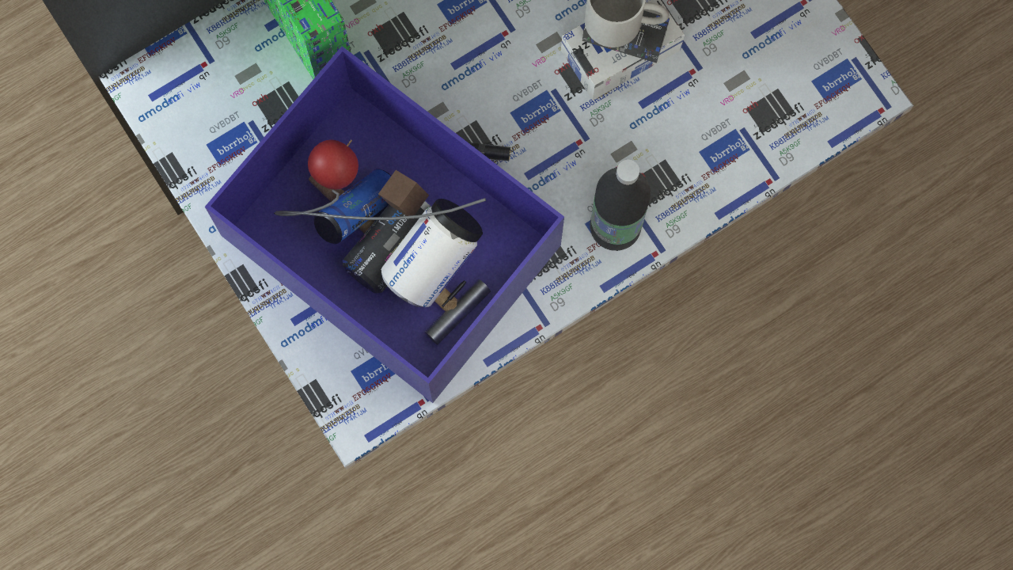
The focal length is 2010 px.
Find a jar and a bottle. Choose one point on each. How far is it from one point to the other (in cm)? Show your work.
Jar: at (431, 254), depth: about 279.4 cm
Bottle: at (620, 207), depth: about 275.1 cm
Offset in the image plane: about 26.7 cm
Depth offset = 279.4 - 275.1 = 4.3 cm
Straight-line distance = sqrt(offset in the image plane^2 + depth offset^2) = sqrt(26.7^2 + 4.3^2) = 27.0 cm
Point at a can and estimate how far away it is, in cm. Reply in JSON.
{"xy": [353, 205], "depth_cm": 287.6}
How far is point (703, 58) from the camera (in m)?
3.019
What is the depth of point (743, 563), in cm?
366.9
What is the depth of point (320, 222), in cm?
286.8
